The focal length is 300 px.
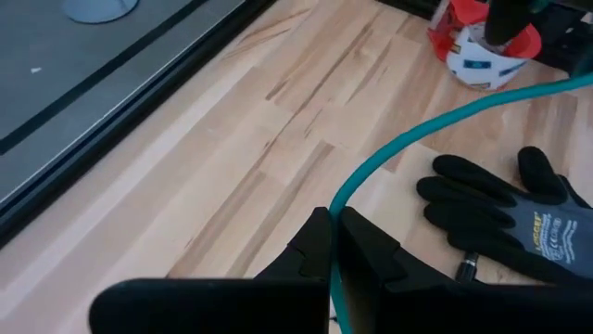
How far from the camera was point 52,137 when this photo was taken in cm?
127.7

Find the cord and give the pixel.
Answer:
(340, 197)

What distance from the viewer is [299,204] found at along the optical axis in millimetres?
300

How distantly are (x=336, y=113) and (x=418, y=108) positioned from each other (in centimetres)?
10.2

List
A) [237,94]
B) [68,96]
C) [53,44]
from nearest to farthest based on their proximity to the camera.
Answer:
[237,94] < [68,96] < [53,44]

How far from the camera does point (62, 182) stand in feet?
0.961

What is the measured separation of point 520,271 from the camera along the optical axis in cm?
26.6

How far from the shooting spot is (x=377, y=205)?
0.990 feet

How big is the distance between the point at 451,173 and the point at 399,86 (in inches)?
5.38

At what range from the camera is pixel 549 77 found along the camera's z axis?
39.9 cm

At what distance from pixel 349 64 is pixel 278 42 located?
4.10 inches

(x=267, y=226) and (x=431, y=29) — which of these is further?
(x=431, y=29)

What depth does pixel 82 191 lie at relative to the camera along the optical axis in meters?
0.297

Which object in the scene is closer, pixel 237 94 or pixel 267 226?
pixel 267 226

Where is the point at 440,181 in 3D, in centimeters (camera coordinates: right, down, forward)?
(14.1, 1.1, 29.9)

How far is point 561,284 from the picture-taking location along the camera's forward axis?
0.857ft

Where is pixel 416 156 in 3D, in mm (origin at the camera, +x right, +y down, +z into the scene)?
(130, -15, 331)

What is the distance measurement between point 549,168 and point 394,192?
16.0 centimetres
